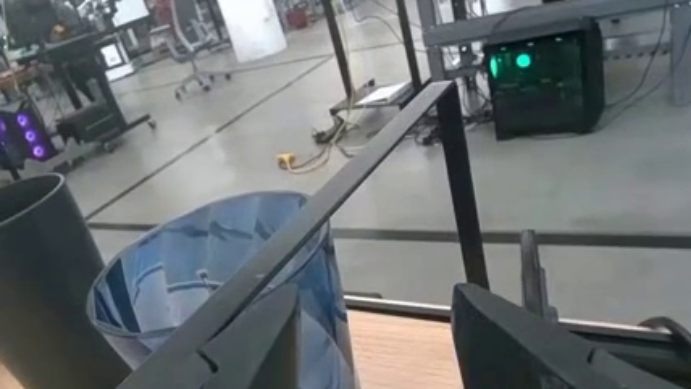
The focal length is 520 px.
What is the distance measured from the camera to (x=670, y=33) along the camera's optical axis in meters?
2.301

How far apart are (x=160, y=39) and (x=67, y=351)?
4.874 metres

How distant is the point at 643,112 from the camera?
7.847 feet

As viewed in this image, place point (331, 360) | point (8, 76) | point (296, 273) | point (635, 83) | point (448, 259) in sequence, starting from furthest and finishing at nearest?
point (8, 76), point (635, 83), point (448, 259), point (331, 360), point (296, 273)

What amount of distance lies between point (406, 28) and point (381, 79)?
0.593 metres

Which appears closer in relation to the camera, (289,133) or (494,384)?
(494,384)

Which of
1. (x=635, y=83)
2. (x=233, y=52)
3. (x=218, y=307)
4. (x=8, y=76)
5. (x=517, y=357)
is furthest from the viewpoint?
(x=233, y=52)

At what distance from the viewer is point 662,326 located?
0.951 ft

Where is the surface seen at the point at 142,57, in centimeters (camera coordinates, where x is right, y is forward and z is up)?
(-185.7, 476.3, 125.4)

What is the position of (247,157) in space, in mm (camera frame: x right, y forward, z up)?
(-609, 3248, 228)

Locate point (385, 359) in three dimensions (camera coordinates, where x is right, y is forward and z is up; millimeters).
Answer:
(22, 290, -92)

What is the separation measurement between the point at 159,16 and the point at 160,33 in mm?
135

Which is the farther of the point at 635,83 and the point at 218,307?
the point at 635,83

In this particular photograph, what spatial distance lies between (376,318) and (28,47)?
15.136 feet

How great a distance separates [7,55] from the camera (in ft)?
12.934

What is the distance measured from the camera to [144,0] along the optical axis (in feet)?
14.758

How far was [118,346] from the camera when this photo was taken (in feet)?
0.536

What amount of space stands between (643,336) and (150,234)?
0.262 m

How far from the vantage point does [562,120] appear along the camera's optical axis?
2.395 meters

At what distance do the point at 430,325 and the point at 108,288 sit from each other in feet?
0.602

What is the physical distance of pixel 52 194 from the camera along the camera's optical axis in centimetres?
25.0

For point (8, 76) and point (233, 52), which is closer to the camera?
point (8, 76)

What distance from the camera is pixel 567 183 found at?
6.633 ft
